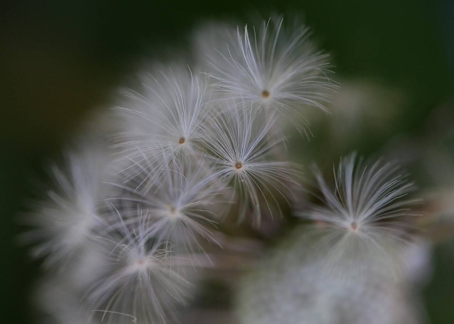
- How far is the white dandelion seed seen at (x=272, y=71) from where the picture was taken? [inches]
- about 2.3 in
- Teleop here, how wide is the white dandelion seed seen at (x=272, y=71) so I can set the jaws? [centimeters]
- about 1.2 cm
